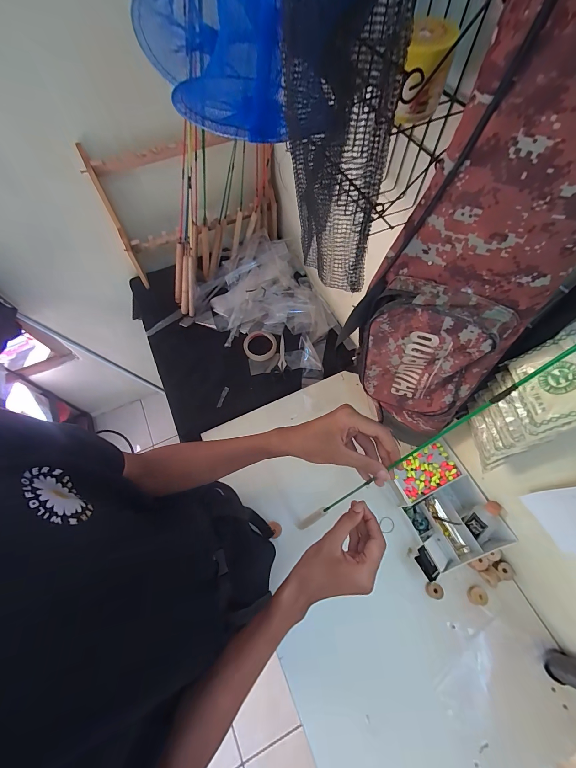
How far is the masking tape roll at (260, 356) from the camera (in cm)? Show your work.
Endpoints: (243, 346), (277, 346)
True size: about 10.0 cm
Size in the image = 277 - 243 = 34 px
Focal length: about 300 px
Distance from the camera = focal length * true size / size in the image = 300 * 10.0 / 34 = 88.2 cm
